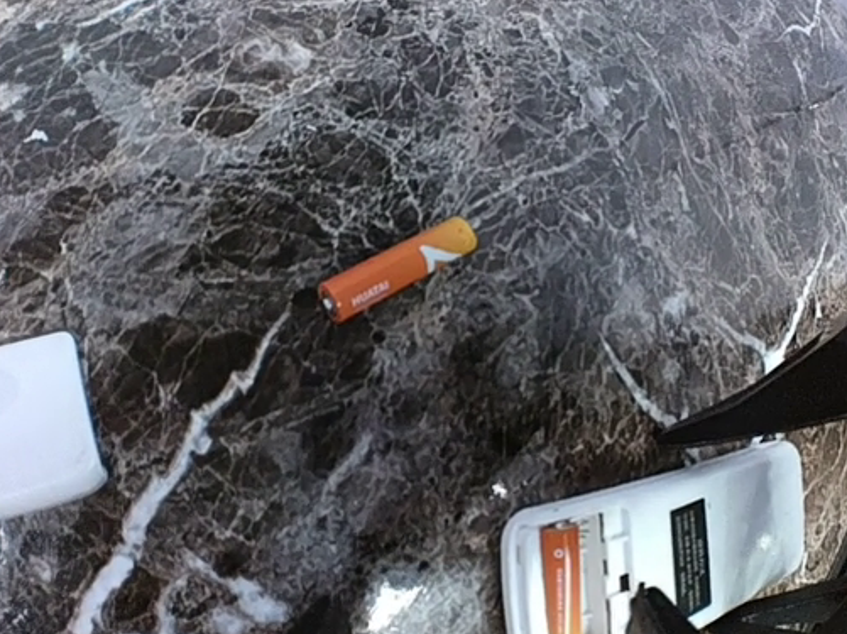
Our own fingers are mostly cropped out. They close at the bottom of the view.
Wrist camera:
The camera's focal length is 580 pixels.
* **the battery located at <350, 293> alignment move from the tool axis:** 0.032 m to the left, then 0.038 m up
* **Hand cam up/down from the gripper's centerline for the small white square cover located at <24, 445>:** up
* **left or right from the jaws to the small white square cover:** left
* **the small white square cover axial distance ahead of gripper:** 0.011 m
